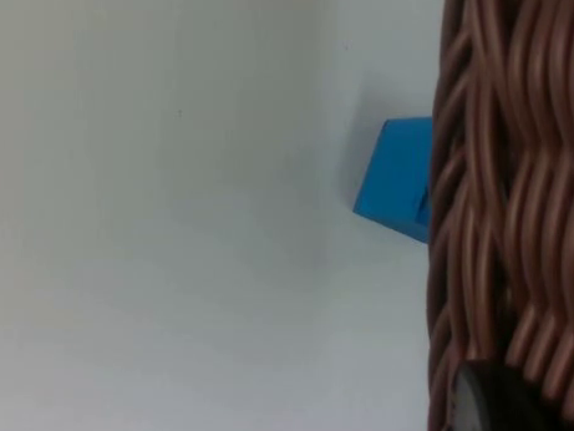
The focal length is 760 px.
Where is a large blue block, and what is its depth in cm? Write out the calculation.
Position in the image: (395, 192)
Edge pixels: (391, 228), (395, 120)
Apparent size = √((395 - 391)² + (228 - 120)²) = 108 px
Real size ≈ 5.5 cm
Depth = focal length × real size / apparent size = 760 × 5.5 / 108 = 38.7 cm
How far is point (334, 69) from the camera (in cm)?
37.0
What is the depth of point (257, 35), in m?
0.353
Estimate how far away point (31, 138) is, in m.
0.315
